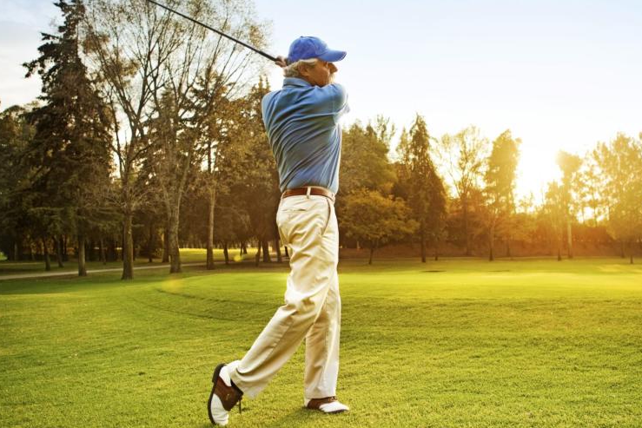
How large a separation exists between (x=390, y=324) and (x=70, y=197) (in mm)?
29994

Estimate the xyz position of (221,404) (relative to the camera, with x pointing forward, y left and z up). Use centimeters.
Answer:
(382, 77, -149)

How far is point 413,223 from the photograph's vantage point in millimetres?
49353

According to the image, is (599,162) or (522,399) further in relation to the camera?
(599,162)

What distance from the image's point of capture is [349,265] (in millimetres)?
48473

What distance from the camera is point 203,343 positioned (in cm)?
793

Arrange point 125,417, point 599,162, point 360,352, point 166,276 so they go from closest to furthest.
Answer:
point 125,417, point 360,352, point 166,276, point 599,162

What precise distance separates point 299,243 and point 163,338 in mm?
5561

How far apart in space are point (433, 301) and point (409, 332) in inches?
79.0

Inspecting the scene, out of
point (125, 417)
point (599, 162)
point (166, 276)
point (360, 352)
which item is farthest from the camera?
point (599, 162)

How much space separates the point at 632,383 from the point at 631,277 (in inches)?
767

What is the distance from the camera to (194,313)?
11222 mm

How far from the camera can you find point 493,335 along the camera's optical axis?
7.01 metres

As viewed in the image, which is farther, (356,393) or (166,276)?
(166,276)

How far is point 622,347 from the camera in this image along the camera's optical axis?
5.92 m

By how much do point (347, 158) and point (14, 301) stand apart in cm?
3231

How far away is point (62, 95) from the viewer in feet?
103

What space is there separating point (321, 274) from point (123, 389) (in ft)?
8.75

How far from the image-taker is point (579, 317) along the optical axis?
7537 mm

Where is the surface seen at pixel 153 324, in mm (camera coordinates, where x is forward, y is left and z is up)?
(10230, 3449, -2289)

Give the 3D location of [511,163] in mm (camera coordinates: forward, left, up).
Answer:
(56118, -22747, 6011)

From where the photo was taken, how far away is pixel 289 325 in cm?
385

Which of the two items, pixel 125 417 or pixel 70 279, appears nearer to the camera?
pixel 125 417
